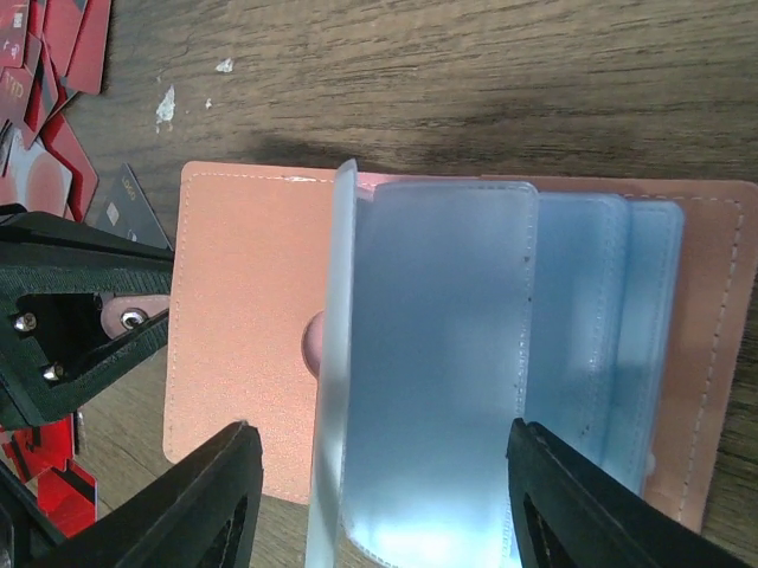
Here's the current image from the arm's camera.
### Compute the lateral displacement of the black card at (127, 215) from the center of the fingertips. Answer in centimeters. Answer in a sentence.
Centering the tool tip on the black card at (127, 215) calls for a sideways translation of 12.8 centimeters to the left.

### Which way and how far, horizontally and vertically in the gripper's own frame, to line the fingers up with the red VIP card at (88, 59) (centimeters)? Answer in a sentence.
The in-plane displacement from the gripper axis to the red VIP card at (88, 59) amounts to 15.6 centimeters to the left and 7.7 centimeters up.

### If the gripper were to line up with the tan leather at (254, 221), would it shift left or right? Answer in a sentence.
To line up with the tan leather at (254, 221), the gripper must shift left.

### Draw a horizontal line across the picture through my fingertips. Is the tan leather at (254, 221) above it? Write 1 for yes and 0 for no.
1.

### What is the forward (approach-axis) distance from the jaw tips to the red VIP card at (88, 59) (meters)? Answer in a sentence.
The remaining forward travel before the fingers are even with the red VIP card at (88, 59) is 0.194 meters.

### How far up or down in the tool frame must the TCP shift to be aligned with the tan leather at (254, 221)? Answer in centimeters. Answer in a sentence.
The up/down offset of the tan leather at (254, 221) from the tool axis, in gripper coordinates, is 2.8 centimeters up.

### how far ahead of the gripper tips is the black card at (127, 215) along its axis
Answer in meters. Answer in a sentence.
The forward distance from the fingertips along the approach axis to the black card at (127, 215) is 0.148 meters.

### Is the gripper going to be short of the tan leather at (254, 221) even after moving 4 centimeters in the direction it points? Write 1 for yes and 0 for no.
1

